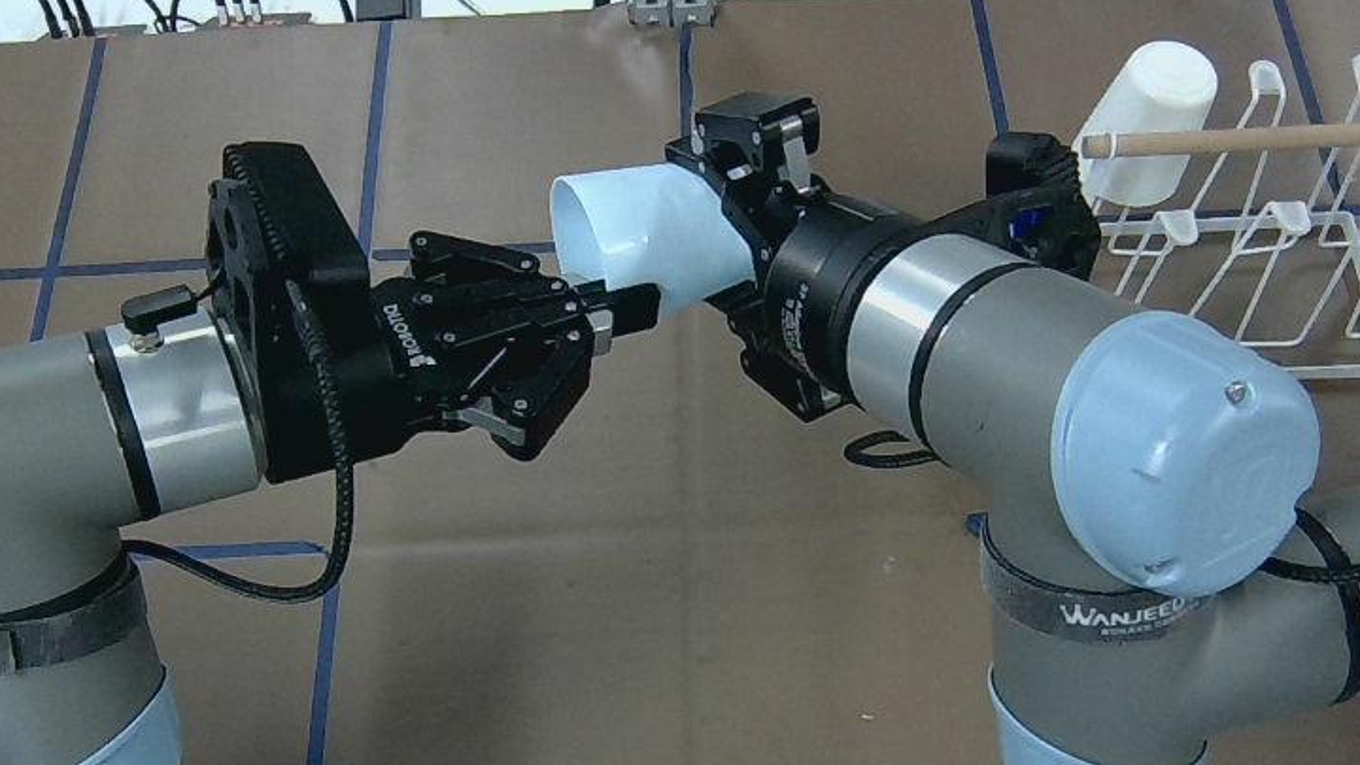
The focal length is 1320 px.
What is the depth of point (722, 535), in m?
0.881
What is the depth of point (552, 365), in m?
0.540
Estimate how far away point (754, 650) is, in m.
0.845
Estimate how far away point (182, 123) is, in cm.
106.1
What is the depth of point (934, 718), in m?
0.826
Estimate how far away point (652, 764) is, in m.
0.827
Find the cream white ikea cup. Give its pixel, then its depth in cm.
(1164, 85), 81.7 cm
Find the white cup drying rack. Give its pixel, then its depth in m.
(1359, 274), 0.926 m
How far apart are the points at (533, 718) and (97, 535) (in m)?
0.377
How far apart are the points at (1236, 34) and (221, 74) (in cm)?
81.5
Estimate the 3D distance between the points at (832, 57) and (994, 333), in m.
0.705
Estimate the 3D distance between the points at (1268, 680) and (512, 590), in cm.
52.2
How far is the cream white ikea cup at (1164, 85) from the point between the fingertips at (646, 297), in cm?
42.5
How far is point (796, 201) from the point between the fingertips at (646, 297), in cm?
9.3
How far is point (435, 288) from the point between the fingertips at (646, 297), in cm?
9.7
